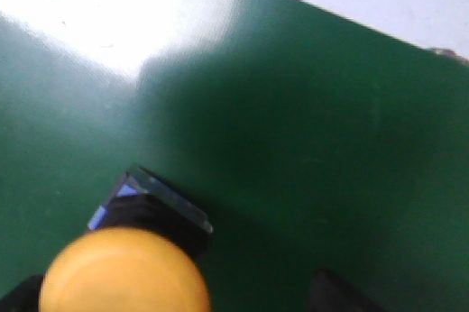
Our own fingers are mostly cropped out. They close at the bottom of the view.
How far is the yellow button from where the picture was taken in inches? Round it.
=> 3 in
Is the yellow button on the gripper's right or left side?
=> left
